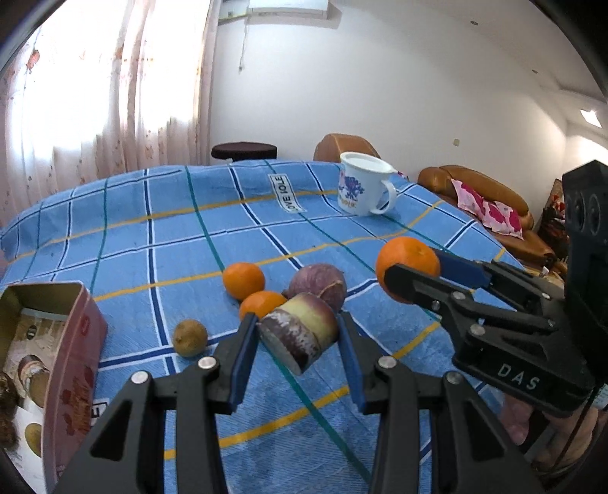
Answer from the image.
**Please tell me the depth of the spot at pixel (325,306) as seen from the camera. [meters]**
approx. 0.11 metres

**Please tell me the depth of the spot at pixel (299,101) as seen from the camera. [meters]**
approx. 1.99 metres

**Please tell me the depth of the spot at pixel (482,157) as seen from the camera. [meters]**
approx. 2.12 metres

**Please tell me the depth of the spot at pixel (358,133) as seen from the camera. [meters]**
approx. 2.16 metres

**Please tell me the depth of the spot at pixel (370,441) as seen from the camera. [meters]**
approx. 0.11 metres

